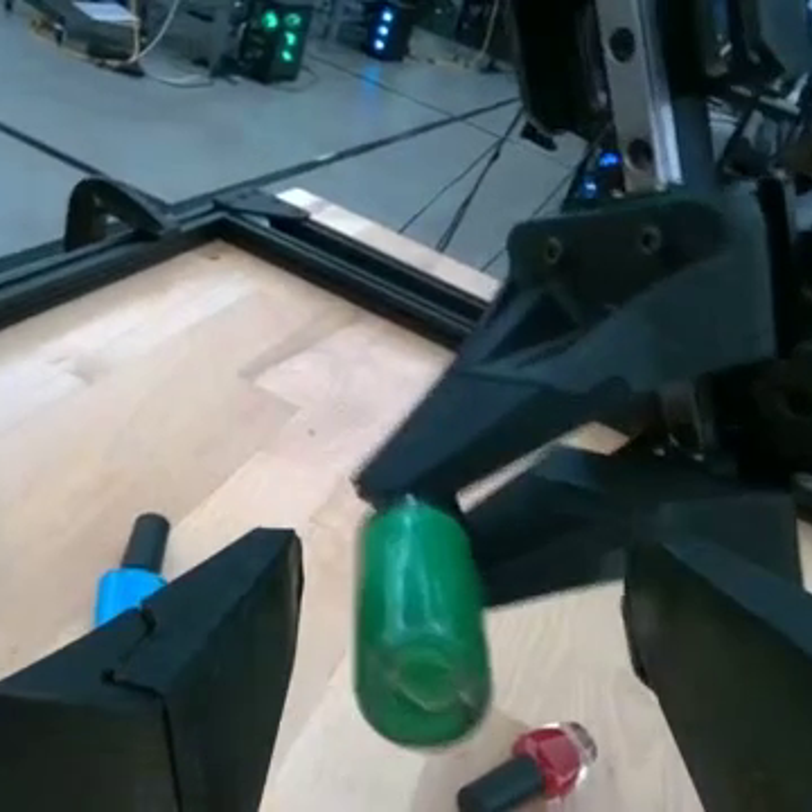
If this image were shown on a transparent display and viewed from its front, is the green bottle near <420, 643> to the left or right of the blue bottle near <145, 553>?
A: left B: right
Answer: B
A tray lid slides in from the camera's right side. Which is hidden first: the green bottle near <420, 643> or the blue bottle near <145, 553>?
A: the blue bottle B: the green bottle
Answer: B
